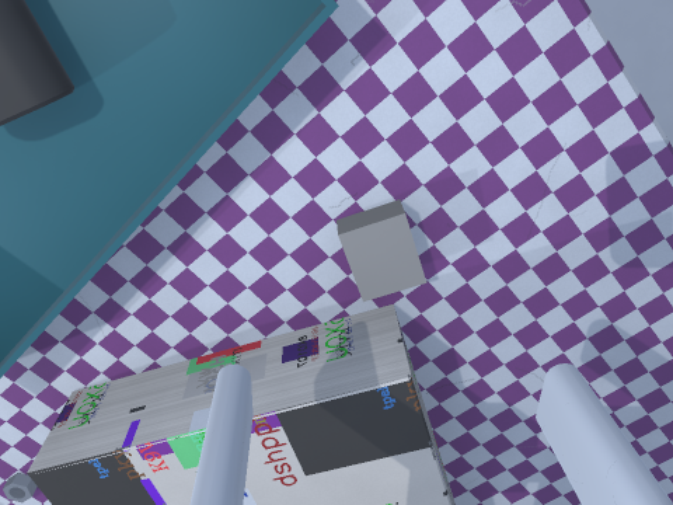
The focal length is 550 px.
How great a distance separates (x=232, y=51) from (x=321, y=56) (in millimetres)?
30

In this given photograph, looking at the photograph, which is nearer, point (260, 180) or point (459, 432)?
point (260, 180)

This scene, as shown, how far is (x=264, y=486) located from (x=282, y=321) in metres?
0.066

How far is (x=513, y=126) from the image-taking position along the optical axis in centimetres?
20.2

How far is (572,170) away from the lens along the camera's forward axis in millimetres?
211

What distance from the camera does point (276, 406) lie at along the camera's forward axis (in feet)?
0.656

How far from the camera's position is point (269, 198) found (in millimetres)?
211

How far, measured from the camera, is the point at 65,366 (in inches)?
9.59

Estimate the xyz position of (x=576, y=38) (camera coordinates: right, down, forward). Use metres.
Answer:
(0.080, -0.072, 0.190)

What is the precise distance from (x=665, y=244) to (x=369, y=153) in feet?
0.413

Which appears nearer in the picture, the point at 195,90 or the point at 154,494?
the point at 195,90

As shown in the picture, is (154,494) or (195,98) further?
(154,494)

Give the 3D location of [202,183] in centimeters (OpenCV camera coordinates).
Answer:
(-5.1, -2.6, 20.7)

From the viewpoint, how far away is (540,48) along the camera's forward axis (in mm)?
190

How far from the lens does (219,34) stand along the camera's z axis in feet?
0.591

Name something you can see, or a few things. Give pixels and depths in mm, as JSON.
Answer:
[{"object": "block", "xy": [380, 250], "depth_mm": 208}, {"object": "tray", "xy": [39, 176], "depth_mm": 199}, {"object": "nut", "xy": [20, 487], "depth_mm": 269}]

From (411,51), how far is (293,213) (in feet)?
0.238

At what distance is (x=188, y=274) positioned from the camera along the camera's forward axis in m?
0.224
